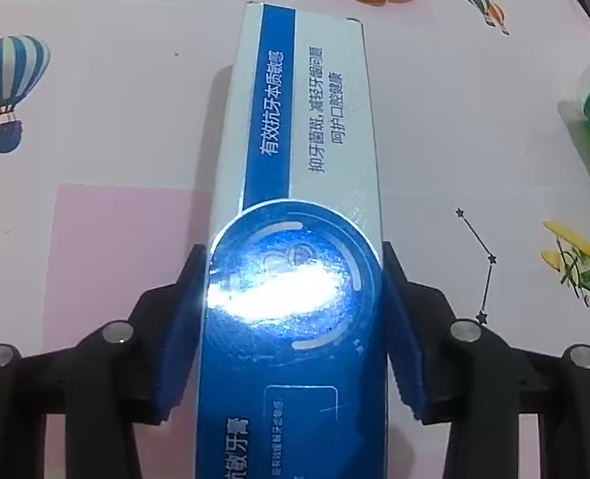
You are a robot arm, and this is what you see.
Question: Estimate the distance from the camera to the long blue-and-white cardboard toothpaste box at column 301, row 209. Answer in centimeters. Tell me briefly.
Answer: Depth: 11.4 cm.

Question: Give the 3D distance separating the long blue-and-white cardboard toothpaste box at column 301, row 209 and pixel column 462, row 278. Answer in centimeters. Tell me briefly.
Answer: 8.1 cm

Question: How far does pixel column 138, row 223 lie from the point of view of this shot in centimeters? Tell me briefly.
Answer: Somewhere near 13.2 cm.

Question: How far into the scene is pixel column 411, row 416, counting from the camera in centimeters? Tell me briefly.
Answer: The depth is 13.1 cm.

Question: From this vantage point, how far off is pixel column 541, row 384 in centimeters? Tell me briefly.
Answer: The camera is 7.0 cm from pixel column 541, row 384.

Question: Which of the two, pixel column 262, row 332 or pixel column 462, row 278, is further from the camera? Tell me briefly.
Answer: Pixel column 462, row 278 is the more distant one.

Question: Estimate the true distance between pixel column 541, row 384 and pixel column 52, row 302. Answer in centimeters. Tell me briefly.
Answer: I'd say 13.3 cm.

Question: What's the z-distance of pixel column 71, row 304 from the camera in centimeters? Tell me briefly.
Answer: Around 11.7 cm.

